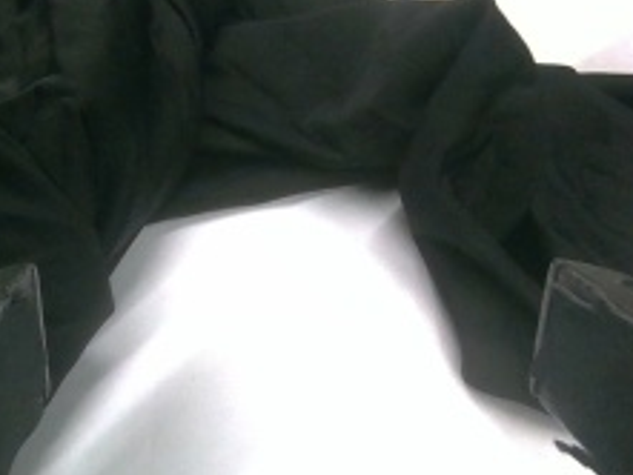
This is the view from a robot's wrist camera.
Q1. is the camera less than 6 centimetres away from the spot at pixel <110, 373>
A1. Nope

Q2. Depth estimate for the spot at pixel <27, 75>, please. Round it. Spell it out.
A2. Fifteen centimetres

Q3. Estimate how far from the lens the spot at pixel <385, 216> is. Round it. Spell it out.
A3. Twenty centimetres

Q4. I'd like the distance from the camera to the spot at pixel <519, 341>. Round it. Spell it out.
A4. Seventeen centimetres

